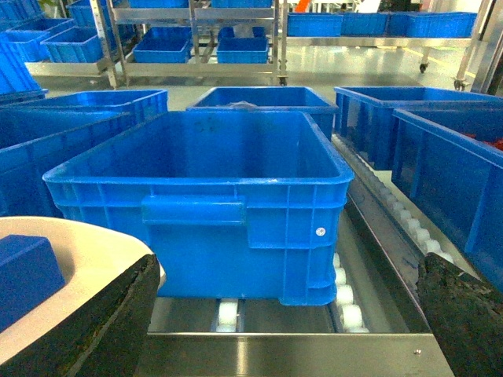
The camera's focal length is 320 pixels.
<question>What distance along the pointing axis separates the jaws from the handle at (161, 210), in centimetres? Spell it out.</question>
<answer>Eighteen centimetres.</answer>
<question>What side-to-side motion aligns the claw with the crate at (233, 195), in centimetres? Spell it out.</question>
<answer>Left four centimetres.</answer>
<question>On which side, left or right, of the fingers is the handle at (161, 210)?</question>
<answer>Left.</answer>
